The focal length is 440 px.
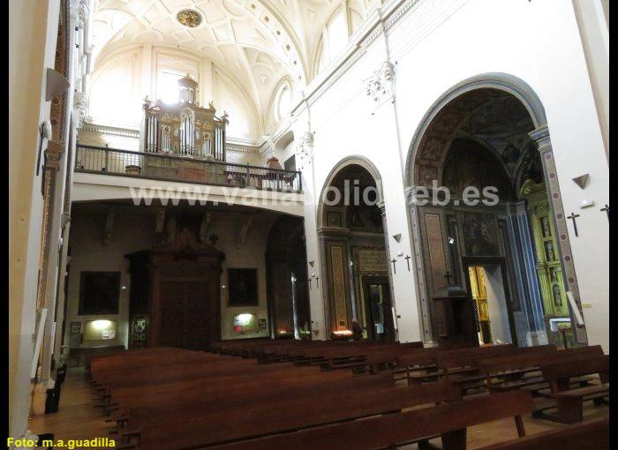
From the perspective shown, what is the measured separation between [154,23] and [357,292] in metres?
11.5

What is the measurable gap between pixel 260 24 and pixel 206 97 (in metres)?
3.98

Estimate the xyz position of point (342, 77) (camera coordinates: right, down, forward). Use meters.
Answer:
(0.91, -4.06, 11.95)

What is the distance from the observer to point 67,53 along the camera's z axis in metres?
5.27

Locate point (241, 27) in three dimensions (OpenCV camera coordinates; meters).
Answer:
(-2.32, -6.78, 14.96)

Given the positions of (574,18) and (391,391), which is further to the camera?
(574,18)

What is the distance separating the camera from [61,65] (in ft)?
17.4

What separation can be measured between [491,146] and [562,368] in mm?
8040

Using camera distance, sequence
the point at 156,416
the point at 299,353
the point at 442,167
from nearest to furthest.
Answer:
1. the point at 156,416
2. the point at 299,353
3. the point at 442,167

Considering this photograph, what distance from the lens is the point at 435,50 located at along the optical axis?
8859 mm

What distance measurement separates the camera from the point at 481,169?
429 inches

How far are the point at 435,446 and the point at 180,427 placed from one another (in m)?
1.92

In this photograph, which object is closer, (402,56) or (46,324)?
(46,324)

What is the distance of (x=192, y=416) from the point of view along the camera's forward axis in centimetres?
273

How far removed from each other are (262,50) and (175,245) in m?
7.40

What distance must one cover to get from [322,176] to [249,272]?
4846 millimetres

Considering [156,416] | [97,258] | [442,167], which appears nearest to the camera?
[156,416]

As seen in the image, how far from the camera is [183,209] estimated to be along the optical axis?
13742mm

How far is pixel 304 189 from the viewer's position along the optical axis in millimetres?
13609

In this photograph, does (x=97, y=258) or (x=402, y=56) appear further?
(x=97, y=258)

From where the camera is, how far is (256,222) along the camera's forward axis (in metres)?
15.9

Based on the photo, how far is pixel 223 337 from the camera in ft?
47.4

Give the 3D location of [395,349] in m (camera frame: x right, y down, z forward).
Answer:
(1.34, 1.94, 6.75)
